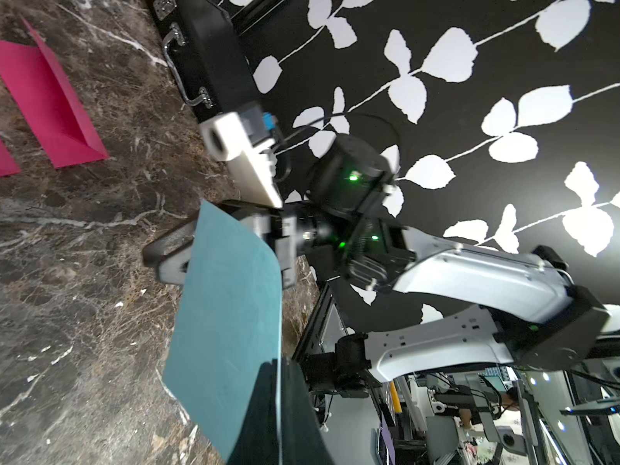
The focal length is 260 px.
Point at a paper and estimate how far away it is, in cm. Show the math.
Pixel: (28, 66)
Edge pixels: (21, 110), (69, 82)
Apparent size = √((69 − 21)² + (110 − 82)²) = 56 px
Physical size ≈ 5.1 cm
Distance from the camera = focal length × physical size ÷ apparent size = 260 × 5.1 ÷ 56 = 23.7 cm
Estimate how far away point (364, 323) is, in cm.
80.7
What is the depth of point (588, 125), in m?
0.519
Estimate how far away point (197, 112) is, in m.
0.466
